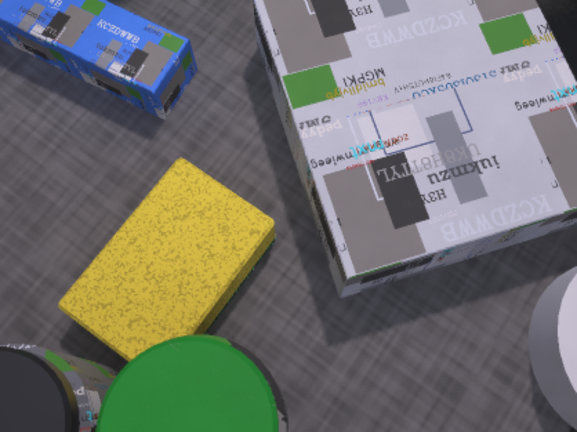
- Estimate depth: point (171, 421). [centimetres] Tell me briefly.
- 25.2 cm from the camera.
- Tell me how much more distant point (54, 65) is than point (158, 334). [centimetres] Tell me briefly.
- About 9.2 cm further away.
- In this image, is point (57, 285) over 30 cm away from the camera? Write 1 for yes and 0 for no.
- 1
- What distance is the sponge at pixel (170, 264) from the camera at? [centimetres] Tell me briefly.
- Around 38.5 cm.
